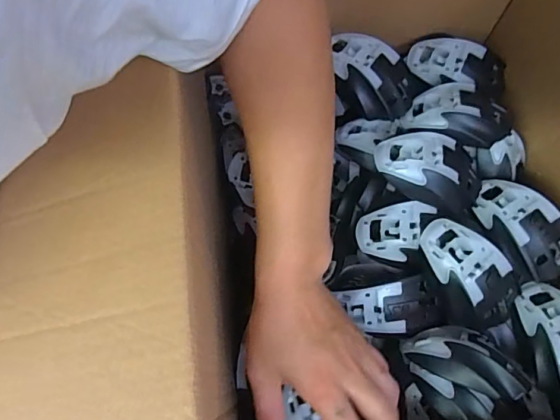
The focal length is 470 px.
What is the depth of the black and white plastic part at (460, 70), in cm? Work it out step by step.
Opposite edges: (402, 55), (504, 71)
Actual span ≈ 12.0 cm
Span in the image = √((504 − 402)² + (71 − 55)²) = 103 px
Distance = focal length × actual span ÷ span in the image = 470 × 12.0 ÷ 103 = 54.8 cm
